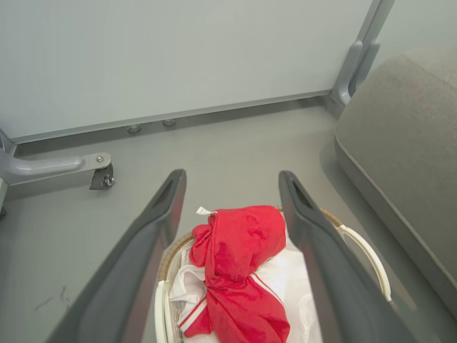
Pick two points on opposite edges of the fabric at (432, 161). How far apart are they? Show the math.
Physical size ≈ 43.9 cm
Opposite edges: (432, 47), (432, 286)
Size in the image = 286 − 47 = 239 px
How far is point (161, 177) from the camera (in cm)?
59.7
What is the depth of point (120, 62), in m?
0.505
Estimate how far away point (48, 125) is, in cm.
55.1
